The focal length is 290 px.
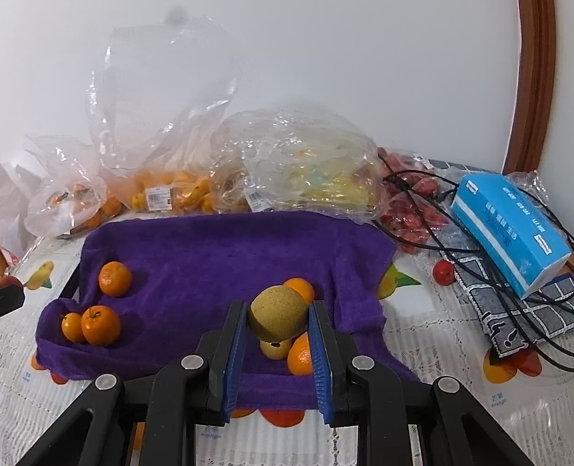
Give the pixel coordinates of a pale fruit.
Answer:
(276,348)

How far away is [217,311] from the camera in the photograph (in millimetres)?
274

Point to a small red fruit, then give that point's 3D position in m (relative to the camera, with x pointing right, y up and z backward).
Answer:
[444, 272], at (0.170, -0.042, -0.273)

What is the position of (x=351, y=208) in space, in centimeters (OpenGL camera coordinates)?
(6.9, 2.7, -30.3)

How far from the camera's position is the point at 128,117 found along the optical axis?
0.804 feet

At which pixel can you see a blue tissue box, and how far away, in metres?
(509, 231), 0.238 metres

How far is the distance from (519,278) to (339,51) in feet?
1.30

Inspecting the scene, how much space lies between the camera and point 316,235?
331mm

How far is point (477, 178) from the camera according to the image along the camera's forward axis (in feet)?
0.95

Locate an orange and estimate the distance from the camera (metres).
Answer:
(301,356), 0.197 metres

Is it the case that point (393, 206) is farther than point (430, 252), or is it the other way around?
point (393, 206)

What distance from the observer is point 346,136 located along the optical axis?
0.712ft

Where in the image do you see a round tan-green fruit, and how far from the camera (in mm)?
(278, 312), 111 mm

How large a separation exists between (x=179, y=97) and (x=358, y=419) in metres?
0.33

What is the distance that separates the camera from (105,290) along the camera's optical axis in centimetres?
27.7

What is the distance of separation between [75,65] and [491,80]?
30.27 inches

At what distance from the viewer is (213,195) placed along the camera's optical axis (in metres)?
0.39

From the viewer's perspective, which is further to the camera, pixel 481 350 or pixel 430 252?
pixel 430 252

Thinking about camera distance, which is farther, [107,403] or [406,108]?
[406,108]

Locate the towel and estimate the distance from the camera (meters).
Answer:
(226, 259), 0.331 meters

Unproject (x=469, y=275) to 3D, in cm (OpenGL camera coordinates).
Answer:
(20.0, -4.6, -26.5)

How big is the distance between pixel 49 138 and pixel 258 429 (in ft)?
1.50

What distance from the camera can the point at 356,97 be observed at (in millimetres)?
421
